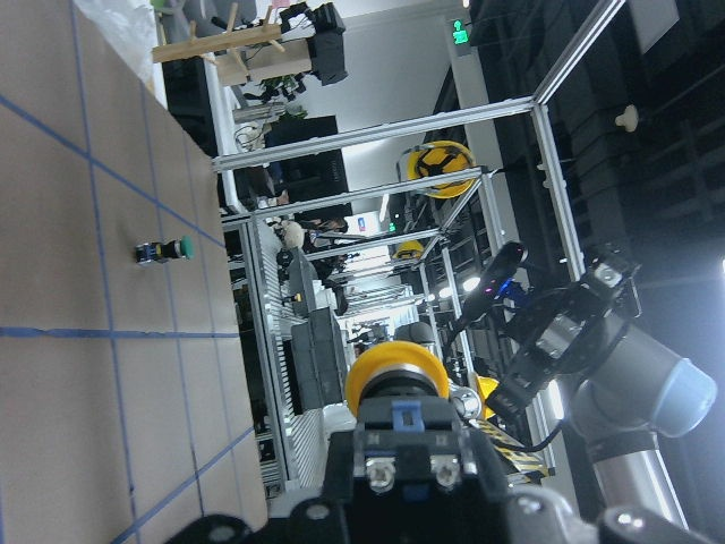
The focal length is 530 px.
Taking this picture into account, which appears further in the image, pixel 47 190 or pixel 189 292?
pixel 189 292

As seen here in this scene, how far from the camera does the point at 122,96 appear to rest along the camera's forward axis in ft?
2.846

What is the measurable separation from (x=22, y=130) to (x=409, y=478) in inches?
24.16

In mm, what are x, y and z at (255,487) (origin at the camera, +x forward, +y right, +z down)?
(1155, -253, 473)

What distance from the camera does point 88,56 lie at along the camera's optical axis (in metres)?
0.767

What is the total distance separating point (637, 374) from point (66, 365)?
1.900ft

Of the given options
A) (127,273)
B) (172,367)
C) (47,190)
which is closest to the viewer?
(47,190)

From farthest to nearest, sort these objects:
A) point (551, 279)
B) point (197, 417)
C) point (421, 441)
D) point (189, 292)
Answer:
point (189, 292) > point (197, 417) > point (551, 279) > point (421, 441)

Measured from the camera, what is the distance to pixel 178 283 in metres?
0.950

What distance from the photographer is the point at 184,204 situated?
42.41 inches

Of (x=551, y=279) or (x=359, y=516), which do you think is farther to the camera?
(x=551, y=279)

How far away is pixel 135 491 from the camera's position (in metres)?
0.640

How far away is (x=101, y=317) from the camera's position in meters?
0.648

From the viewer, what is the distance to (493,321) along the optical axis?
467 mm

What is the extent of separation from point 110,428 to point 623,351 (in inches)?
22.32

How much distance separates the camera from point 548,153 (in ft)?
4.977

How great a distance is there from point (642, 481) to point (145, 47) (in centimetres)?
107.4

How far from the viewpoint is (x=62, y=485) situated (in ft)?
1.656

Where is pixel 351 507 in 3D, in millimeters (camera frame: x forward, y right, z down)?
(118, -4, 52)

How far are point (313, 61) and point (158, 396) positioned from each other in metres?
1.754

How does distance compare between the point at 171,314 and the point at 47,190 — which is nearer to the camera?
the point at 47,190

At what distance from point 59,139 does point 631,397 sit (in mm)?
704

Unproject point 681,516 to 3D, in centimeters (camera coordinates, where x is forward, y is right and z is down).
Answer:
(57.0, 33.5, 26.5)
